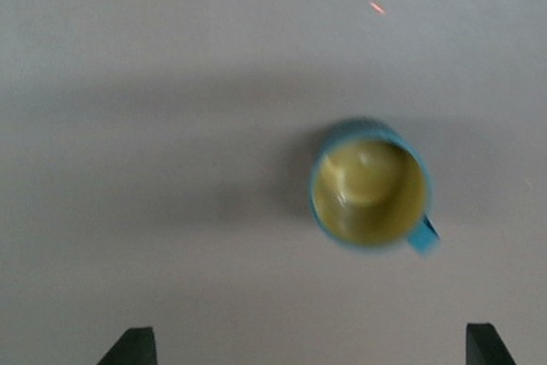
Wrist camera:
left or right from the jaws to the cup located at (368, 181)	Right.
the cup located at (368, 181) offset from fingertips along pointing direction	28 cm.
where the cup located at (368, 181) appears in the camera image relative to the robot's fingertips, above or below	Above.
